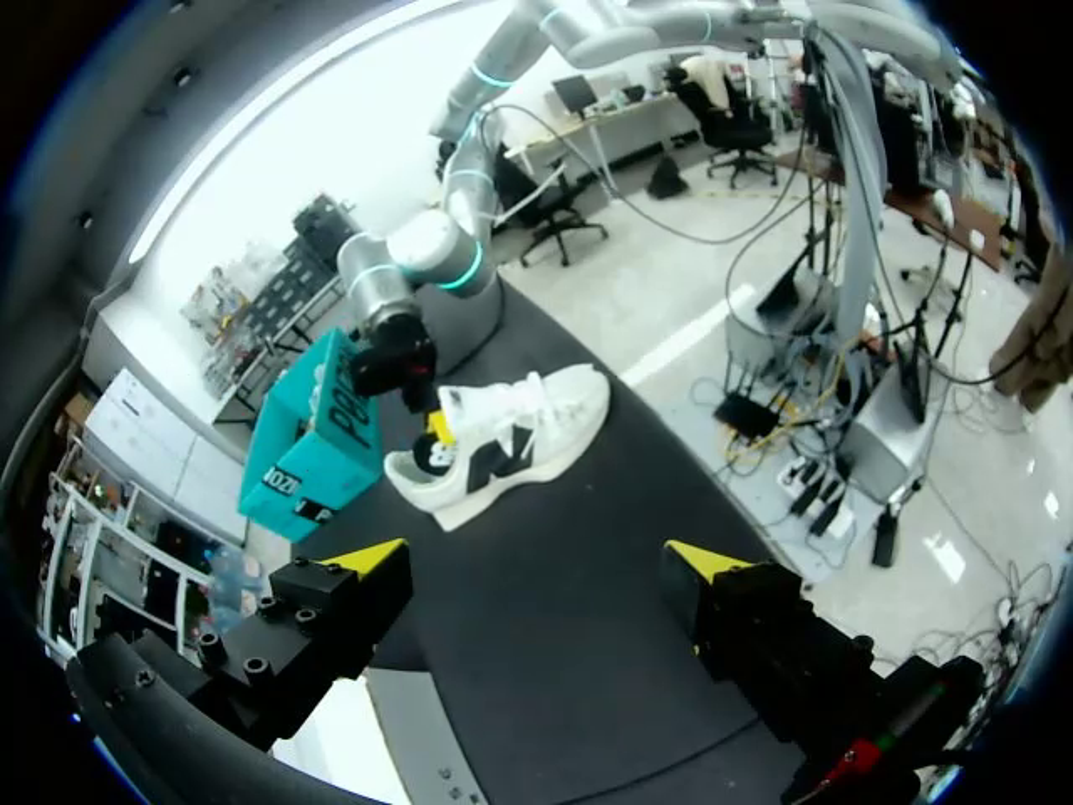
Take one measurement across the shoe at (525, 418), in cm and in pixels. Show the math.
Physical span ≈ 28.2 cm
Opposite edges: (395, 484), (605, 379)
Span in pixels = √((605 − 395)² + (484 − 379)²) = 235 px
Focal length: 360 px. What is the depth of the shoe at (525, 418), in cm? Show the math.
Distance = focal length × physical span / span in pixels = 360 × 28.2 / 235 = 43.2 cm
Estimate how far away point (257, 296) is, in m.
2.132
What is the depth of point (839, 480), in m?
0.706
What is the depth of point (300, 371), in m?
0.757
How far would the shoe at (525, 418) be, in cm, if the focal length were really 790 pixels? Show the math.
Distance = focal length × physical span / span in pixels = 790 × 28.2 / 235 = 94.8 cm
